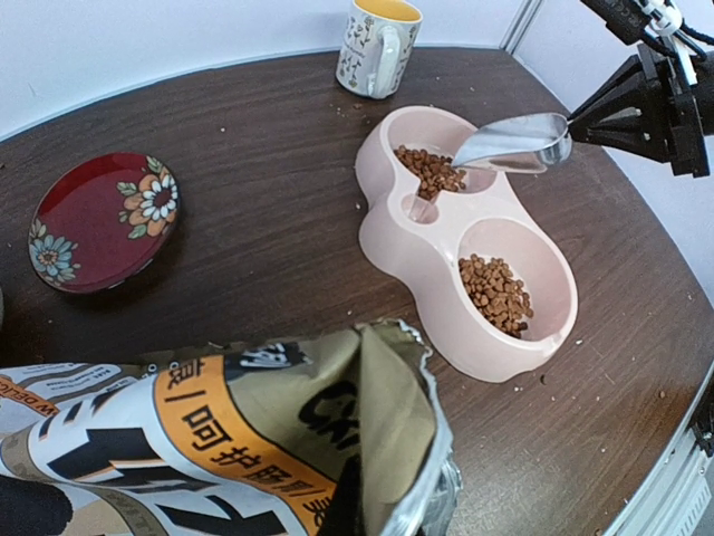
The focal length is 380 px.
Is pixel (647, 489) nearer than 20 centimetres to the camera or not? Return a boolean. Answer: False
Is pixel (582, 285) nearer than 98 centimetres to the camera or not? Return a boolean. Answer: True
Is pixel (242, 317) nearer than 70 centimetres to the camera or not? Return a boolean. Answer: True
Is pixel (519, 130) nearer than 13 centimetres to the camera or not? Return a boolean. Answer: False
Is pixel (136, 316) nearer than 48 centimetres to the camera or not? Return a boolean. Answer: True
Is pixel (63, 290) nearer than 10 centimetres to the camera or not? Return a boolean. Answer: False
